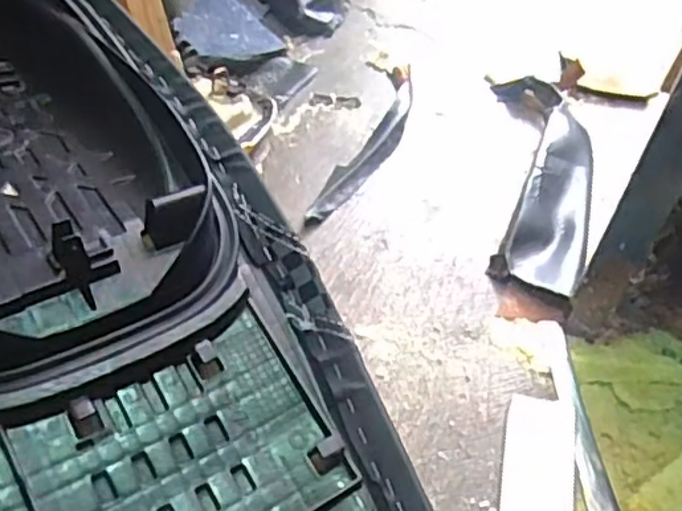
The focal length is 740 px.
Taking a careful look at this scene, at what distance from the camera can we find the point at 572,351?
0.909 m

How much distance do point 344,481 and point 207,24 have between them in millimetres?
980

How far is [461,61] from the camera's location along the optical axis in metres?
1.248

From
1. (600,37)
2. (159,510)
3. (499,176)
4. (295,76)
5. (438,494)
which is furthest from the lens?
(600,37)

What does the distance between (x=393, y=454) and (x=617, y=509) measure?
1.542 feet

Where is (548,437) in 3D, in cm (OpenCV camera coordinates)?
(23.1, 20.2, 82.5)

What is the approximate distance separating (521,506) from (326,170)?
0.532 meters

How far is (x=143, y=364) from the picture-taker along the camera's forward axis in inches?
16.66

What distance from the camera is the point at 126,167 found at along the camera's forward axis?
48.2 centimetres

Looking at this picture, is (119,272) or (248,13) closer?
(119,272)

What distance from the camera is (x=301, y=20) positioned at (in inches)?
49.58

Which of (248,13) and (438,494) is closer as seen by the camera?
(438,494)

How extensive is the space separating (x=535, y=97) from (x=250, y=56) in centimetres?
46.1

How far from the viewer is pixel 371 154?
3.605 ft

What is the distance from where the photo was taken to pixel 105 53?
0.502 meters

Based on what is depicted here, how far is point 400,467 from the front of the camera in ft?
1.350

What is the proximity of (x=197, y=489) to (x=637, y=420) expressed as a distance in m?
0.618

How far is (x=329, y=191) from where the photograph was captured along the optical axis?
3.439ft

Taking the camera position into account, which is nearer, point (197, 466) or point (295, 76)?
point (197, 466)

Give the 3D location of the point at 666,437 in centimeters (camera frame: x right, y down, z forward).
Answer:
(36.8, 20.6, 84.0)

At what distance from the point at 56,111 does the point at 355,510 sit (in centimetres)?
34.1

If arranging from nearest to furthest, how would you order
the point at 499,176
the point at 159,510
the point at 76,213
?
the point at 159,510
the point at 76,213
the point at 499,176

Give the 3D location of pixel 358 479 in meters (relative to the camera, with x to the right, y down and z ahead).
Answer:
(0.010, 0.124, 0.410)
